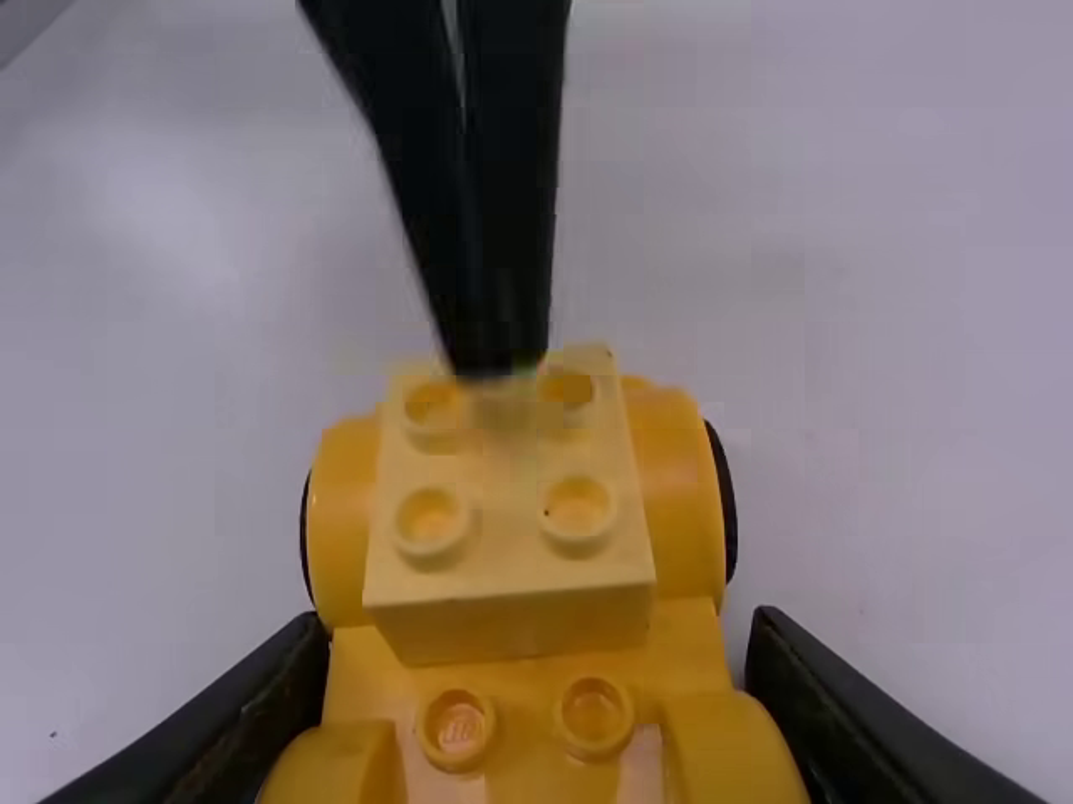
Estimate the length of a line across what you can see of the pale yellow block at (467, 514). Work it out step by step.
True size ≈ 3.1 cm
Endpoints: (370, 529), (639, 489)
Size in the image = √((639 - 370)² + (529 - 489)²) = 272 px
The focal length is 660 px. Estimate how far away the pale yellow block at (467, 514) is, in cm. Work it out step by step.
Depth = focal length · true size / size in the image = 660 · 3.1 / 272 = 7.5 cm
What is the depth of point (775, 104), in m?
0.203
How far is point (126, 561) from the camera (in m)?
0.122
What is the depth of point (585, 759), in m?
0.074
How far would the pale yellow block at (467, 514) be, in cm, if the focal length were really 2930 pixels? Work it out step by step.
Depth = focal length · true size / size in the image = 2930 · 3.1 / 272 = 33.4 cm
